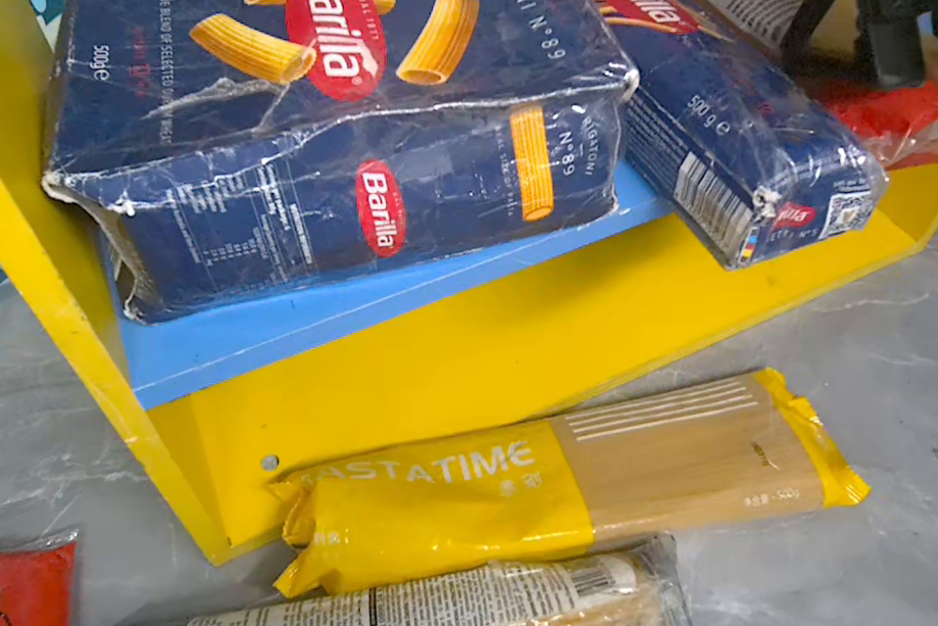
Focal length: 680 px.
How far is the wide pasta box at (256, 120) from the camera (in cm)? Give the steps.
True size ≈ 19.2 cm
Endpoints: (48, 153), (629, 62)
Size in pixels = sqrt((629 - 48)^2 + (153 - 62)^2) = 588 px
Distance = focal length * true size / size in pixels = 680 * 19.2 / 588 = 22.2 cm
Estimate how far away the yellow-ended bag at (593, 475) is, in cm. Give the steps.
True size ≈ 29.2 cm
Endpoints: (283, 530), (826, 434)
Size in pixels = sqrt((826 - 283)^2 + (530 - 434)^2) = 551 px
Distance = focal length * true size / size in pixels = 680 * 29.2 / 551 = 36.0 cm
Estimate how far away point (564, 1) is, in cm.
26.7
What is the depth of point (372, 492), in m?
0.33
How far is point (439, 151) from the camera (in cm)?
24.0
